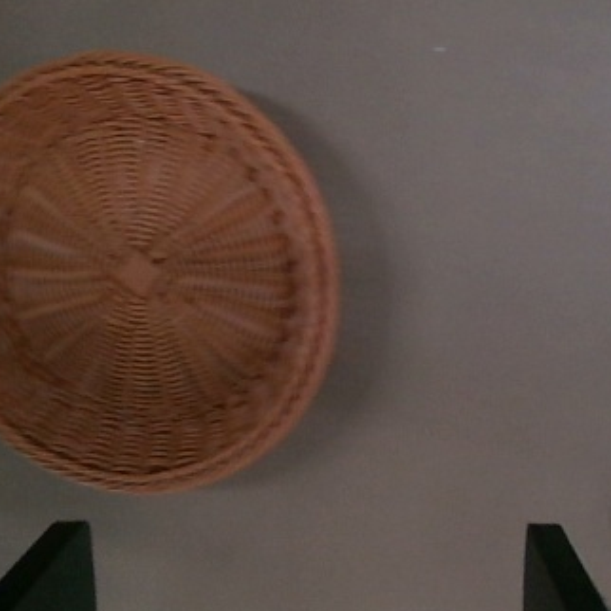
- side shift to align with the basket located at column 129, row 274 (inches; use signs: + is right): -6.1
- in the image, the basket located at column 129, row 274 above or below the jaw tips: above
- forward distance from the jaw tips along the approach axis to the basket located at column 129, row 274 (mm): 366
